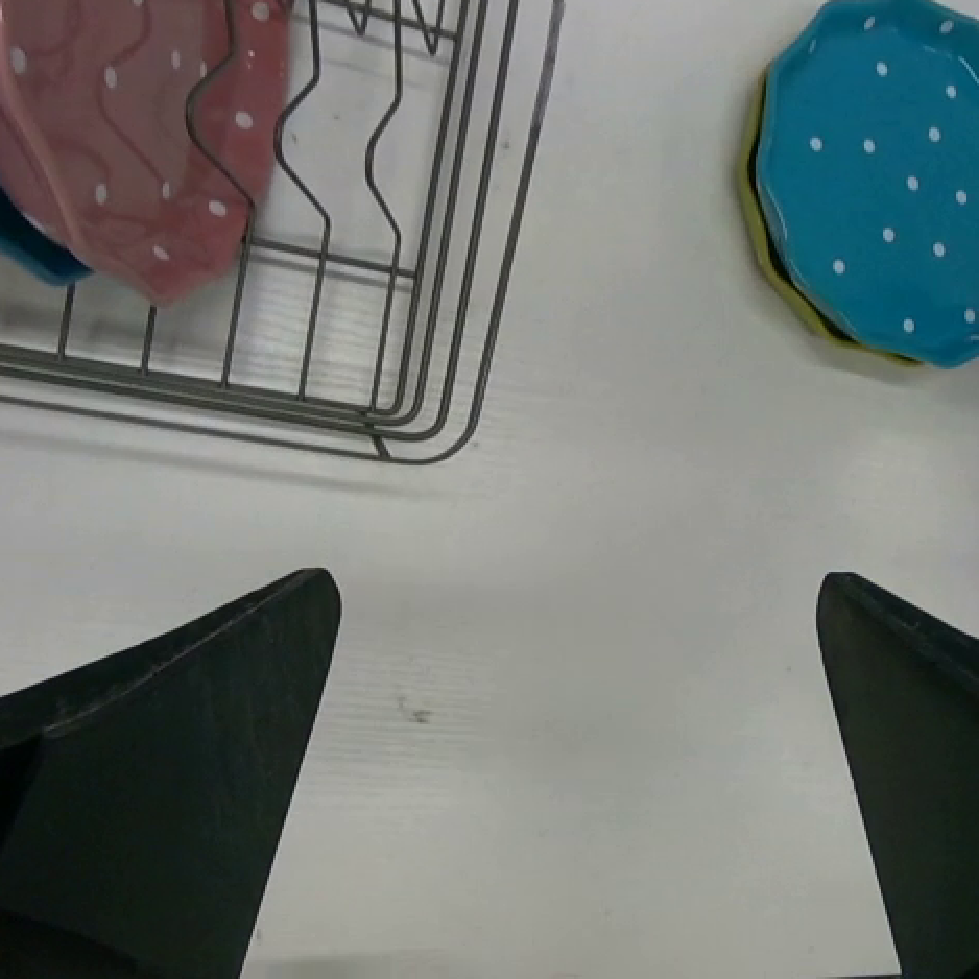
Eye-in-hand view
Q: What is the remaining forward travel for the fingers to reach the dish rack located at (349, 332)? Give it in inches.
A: 8.2
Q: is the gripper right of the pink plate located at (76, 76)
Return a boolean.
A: true
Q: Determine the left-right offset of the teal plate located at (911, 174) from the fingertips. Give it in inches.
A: right by 6.5
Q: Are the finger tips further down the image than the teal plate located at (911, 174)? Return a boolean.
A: true
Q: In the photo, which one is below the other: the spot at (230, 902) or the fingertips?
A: the spot at (230, 902)
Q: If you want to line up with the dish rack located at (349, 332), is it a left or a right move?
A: left
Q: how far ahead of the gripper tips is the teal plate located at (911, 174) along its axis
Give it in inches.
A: 12.7
